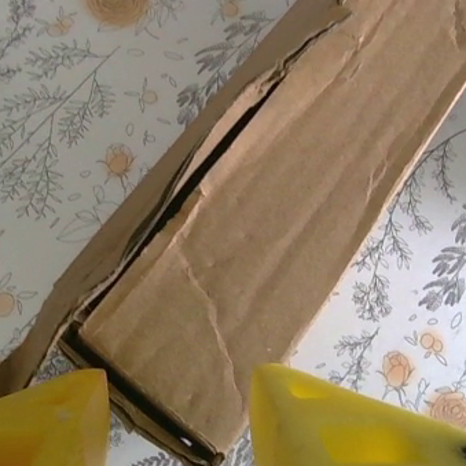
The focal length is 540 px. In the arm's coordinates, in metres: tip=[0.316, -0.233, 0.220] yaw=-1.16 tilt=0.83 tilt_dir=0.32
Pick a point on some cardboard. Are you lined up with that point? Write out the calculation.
Cardboard: at (198, 286)
Going straight down, the gripper lands at: (166, 397)
Offset right in the image: about 0.008 m
Offset up in the image: about 0.027 m
Image right, in the arm's axes = (cos(yaw), sin(yaw)) = (cos(-1.16), sin(-1.16)) = (0.399, -0.917)
Image up, in the arm's axes = (-sin(yaw), cos(yaw)) = (0.917, 0.399)
Move = offset right * image right + offset up * image up = 0.008 * (0.399, -0.917) + 0.027 * (0.917, 0.399) = (0.028, 0.003) m
New position = tip + move = (0.316, -0.233) + (0.028, 0.003) = (0.344, -0.230) m
Distance to move = sqrt(0.028^2 + 0.003^2) = 0.028 m
Lined up (within 0.02 m)? 0.028 >= 0.02, so no
